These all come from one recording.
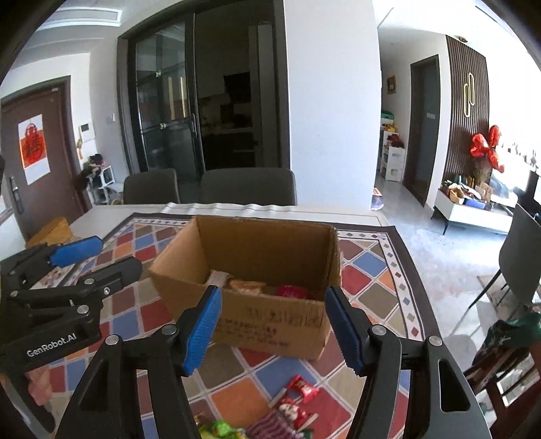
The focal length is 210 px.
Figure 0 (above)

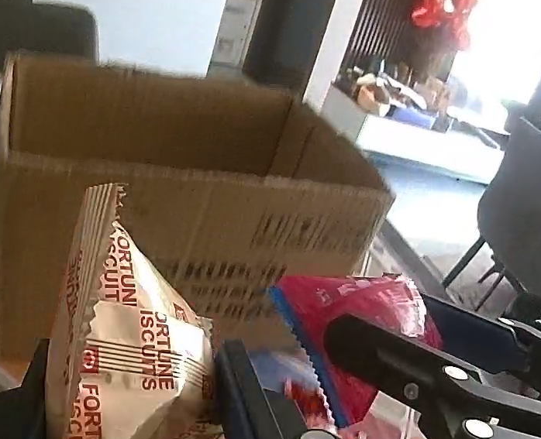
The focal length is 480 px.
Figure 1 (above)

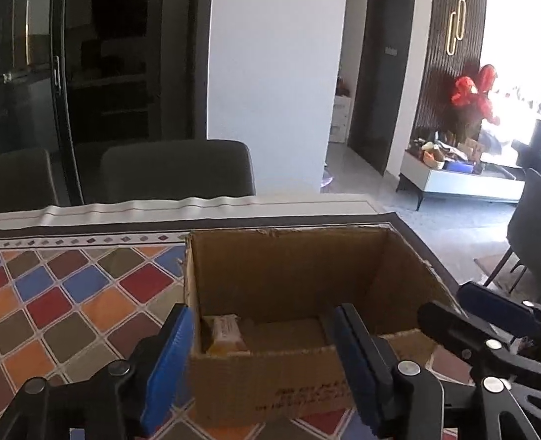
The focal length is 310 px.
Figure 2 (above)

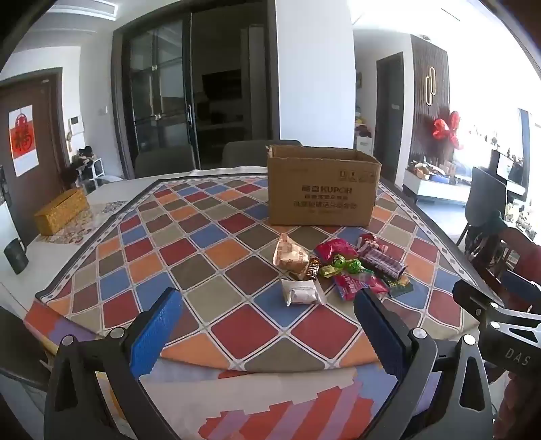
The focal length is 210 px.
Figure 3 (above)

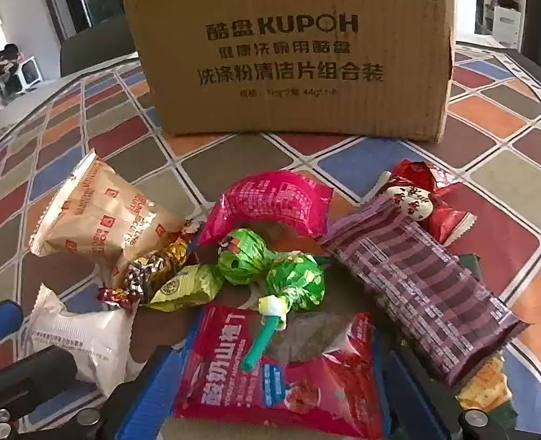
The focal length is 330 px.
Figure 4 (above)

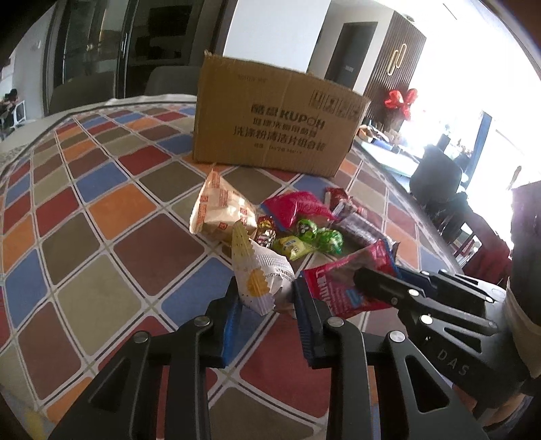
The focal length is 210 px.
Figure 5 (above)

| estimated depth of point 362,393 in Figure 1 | 5.8 inches. |
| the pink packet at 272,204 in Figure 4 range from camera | 6.0 inches. |
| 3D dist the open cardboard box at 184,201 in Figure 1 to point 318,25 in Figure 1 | 123.6 inches. |
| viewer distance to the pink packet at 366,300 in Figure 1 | 6.7 inches. |
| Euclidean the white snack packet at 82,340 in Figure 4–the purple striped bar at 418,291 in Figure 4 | 5.6 inches. |
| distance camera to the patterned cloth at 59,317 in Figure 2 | 13.6 inches. |
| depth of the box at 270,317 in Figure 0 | 8.0 inches. |
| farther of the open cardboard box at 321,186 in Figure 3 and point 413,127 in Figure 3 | Point 413,127 in Figure 3. |
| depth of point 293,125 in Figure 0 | 47.3 inches. |
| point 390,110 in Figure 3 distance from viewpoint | 100.0 inches. |
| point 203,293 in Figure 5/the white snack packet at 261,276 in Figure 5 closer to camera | The white snack packet at 261,276 in Figure 5. |
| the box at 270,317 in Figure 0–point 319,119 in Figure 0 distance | 50.3 inches. |
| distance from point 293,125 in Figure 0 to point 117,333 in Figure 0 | 52.9 inches. |
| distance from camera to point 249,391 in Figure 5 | 4.2 inches. |
